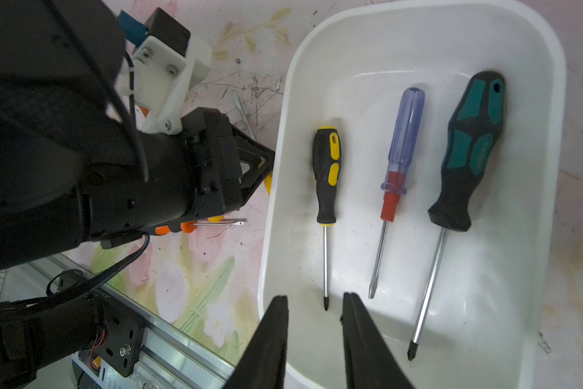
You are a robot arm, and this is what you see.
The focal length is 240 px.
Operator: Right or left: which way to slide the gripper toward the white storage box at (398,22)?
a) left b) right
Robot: b)
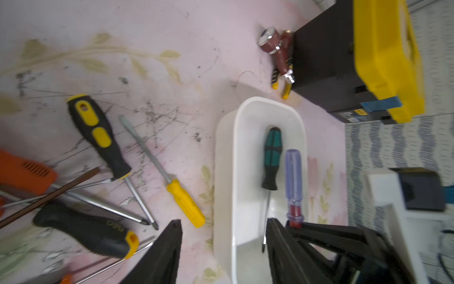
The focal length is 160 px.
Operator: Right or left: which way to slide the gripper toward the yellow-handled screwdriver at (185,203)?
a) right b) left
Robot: b)
